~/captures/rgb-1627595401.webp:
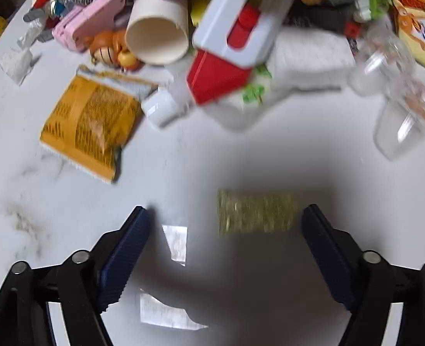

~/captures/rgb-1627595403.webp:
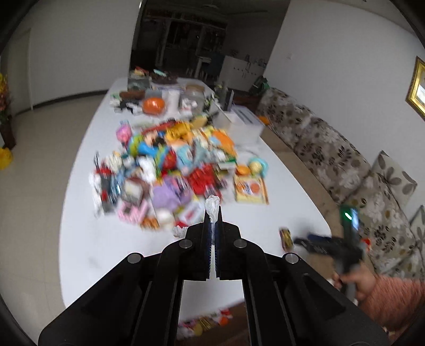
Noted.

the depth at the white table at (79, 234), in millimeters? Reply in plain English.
The camera is 255 mm from the white table at (79, 234).
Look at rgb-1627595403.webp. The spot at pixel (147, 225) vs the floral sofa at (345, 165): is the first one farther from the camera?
No.
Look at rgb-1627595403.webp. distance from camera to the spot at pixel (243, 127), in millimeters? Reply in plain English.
I'd say 611 mm.
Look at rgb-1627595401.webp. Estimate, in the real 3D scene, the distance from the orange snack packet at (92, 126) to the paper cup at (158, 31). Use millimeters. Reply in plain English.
~67 mm
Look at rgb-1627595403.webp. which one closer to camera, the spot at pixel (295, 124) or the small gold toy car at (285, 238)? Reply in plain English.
That would be the small gold toy car at (285, 238).
